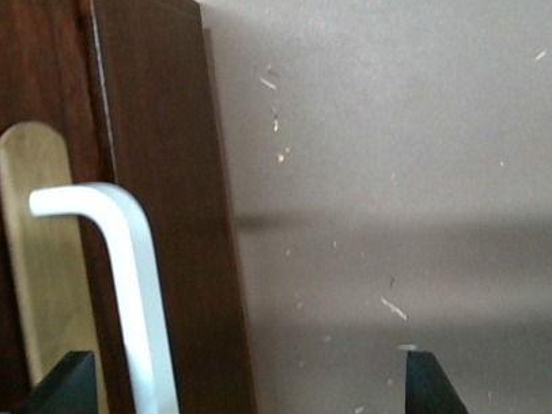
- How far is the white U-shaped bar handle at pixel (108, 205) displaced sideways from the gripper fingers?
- 3.9 centimetres left
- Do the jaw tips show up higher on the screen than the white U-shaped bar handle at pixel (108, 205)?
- no
